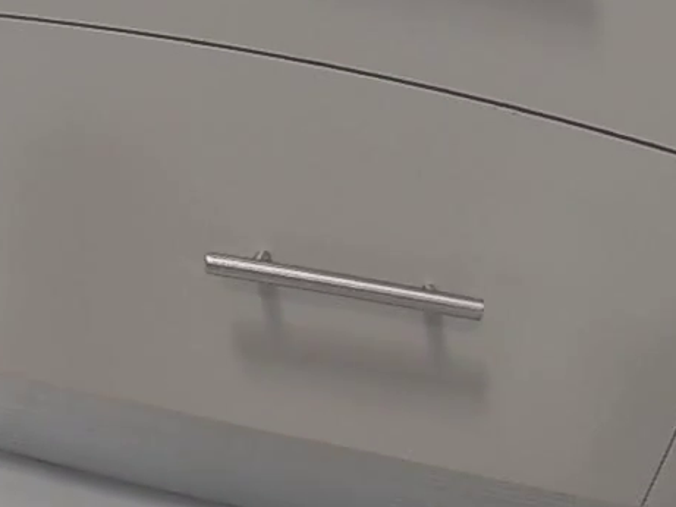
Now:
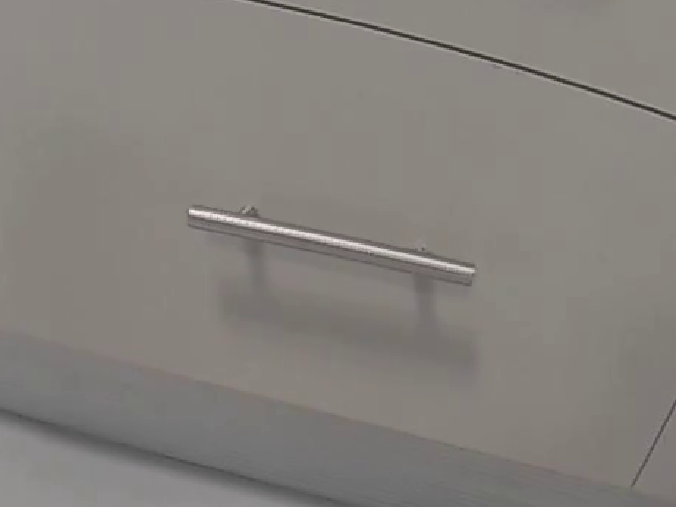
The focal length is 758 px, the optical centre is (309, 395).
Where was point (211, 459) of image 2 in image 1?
[229, 496]
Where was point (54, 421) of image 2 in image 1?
[73, 464]
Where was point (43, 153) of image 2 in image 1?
[60, 205]
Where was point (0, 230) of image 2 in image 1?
[20, 281]
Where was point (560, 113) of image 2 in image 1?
[559, 152]
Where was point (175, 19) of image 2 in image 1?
[186, 74]
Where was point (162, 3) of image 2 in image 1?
[172, 59]
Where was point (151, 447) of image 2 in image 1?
[170, 487]
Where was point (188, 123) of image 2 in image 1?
[201, 174]
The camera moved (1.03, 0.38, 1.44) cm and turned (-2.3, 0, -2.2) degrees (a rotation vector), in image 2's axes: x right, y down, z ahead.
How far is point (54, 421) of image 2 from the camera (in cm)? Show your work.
Same point in image 1: (73, 464)
Lens distortion: too large to triangulate
Estimated depth: about 57.8 cm
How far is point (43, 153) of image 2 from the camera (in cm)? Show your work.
Same point in image 1: (60, 205)
Lens distortion: too large to triangulate
Estimated depth: about 40.9 cm
